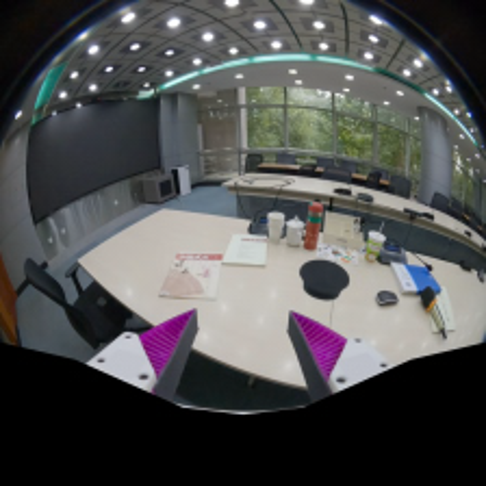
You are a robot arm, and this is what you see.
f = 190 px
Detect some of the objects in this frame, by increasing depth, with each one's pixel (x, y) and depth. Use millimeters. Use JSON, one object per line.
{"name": "black round hat", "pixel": [324, 280], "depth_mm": 672}
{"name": "white paper cup", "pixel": [376, 239], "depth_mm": 683}
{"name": "white paper booklet", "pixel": [194, 276], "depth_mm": 728}
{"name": "red bottle", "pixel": [315, 211], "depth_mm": 784}
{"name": "white paper cup", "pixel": [276, 220], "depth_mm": 869}
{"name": "white paper booklet", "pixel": [244, 248], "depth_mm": 887}
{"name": "black office chair", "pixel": [374, 178], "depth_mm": 2446}
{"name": "black office chair", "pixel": [341, 174], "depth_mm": 2463}
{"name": "black office chair", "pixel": [352, 168], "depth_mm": 3928}
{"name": "black office chair", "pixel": [322, 161], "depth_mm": 4149}
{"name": "black office chair", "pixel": [283, 159], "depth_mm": 4381}
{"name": "black office chair", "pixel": [252, 161], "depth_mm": 4770}

